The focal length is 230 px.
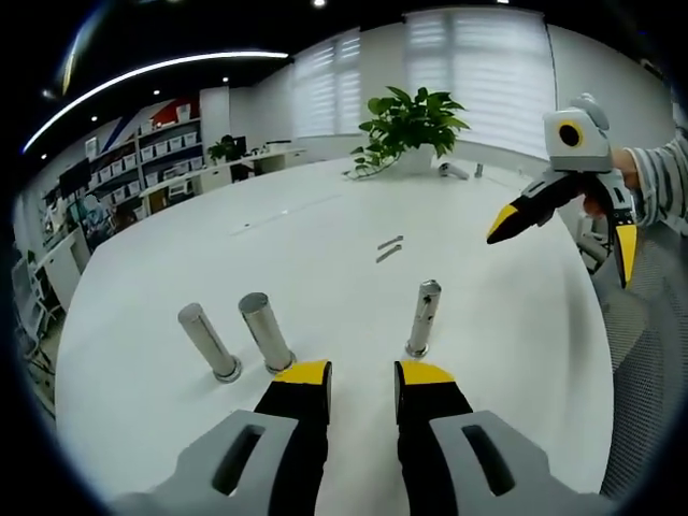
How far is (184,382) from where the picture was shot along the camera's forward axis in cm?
12.7

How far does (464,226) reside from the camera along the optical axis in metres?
0.381

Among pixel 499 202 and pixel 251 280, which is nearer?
pixel 251 280

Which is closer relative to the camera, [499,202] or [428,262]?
[428,262]

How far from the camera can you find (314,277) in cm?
25.4

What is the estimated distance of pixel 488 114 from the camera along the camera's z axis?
5.363 feet

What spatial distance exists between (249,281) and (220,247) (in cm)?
13.3

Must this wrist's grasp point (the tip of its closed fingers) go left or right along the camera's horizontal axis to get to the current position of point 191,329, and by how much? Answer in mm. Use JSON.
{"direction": "left", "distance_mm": 107}

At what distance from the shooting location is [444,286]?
23.6 centimetres

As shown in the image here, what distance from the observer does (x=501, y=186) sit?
76.9cm

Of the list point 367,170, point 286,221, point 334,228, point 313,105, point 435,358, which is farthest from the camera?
point 313,105

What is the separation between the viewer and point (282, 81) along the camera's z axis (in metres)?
3.118

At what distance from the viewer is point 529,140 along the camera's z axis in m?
1.485

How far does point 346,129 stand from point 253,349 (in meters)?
3.271

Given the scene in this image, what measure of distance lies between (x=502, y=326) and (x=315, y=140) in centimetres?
376.1

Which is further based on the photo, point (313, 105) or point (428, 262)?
point (313, 105)

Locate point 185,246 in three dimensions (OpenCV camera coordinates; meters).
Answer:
(-0.326, -0.031, 0.336)

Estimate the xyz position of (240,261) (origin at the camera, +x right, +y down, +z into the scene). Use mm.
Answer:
(-165, -2, 286)

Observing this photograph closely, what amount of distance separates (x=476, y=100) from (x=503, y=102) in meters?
0.289

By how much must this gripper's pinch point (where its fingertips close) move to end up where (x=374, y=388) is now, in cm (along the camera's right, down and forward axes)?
(0.7, 2.8, 2.5)

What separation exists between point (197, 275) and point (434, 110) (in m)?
0.876

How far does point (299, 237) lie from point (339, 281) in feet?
0.442

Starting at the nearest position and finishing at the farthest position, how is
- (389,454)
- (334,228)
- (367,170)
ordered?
(389,454) → (334,228) → (367,170)

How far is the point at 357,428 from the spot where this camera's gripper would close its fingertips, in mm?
45

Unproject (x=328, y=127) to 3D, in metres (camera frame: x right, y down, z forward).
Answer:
(-0.465, -2.037, 2.967)

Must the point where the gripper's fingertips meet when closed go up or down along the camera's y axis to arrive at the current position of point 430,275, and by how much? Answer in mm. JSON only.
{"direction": "up", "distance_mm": 44}

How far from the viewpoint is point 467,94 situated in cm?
166.3
